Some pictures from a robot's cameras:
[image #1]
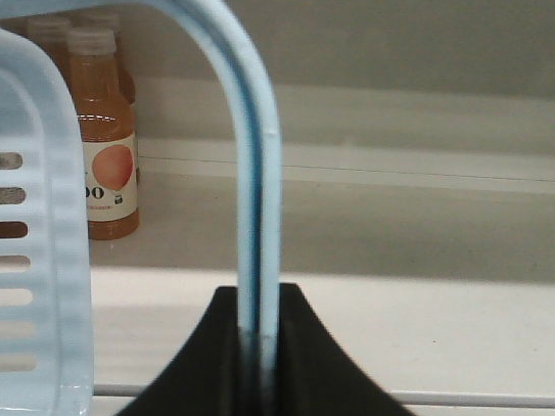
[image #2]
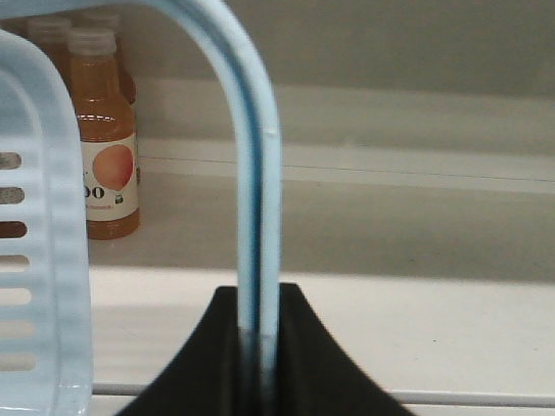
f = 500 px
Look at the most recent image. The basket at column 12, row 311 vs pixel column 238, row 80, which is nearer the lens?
pixel column 238, row 80
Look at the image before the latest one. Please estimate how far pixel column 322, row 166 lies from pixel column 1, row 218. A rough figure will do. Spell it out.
forty-six centimetres
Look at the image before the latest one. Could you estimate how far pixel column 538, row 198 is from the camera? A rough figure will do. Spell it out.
sixty-five centimetres
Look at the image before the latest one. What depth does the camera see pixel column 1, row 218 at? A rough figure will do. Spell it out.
twenty-three centimetres
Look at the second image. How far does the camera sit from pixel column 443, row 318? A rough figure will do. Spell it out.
forty-three centimetres
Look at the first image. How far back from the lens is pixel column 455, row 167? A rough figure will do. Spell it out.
sixty-five centimetres
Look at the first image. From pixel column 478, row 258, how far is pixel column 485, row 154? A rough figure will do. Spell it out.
nineteen centimetres
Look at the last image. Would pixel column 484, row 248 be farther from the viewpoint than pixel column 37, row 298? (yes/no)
yes
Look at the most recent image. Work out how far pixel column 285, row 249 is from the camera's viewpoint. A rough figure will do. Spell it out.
forty-nine centimetres
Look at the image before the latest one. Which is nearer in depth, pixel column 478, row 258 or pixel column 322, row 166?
pixel column 478, row 258
